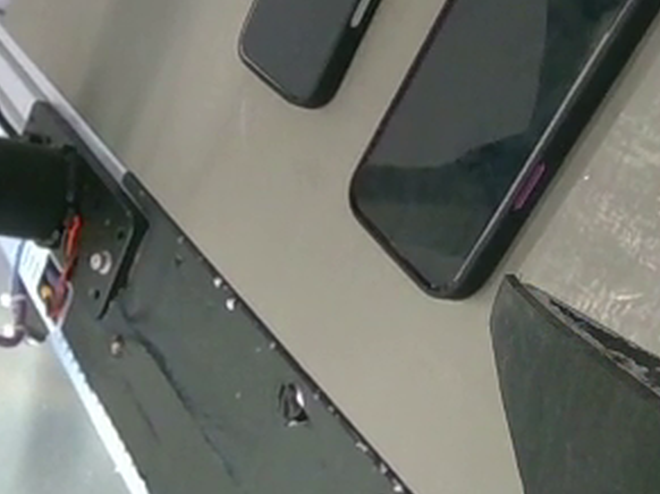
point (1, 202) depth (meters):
0.523
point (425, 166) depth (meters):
0.331
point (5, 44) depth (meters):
0.722
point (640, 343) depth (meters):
0.275
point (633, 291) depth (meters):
0.278
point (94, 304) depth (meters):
0.522
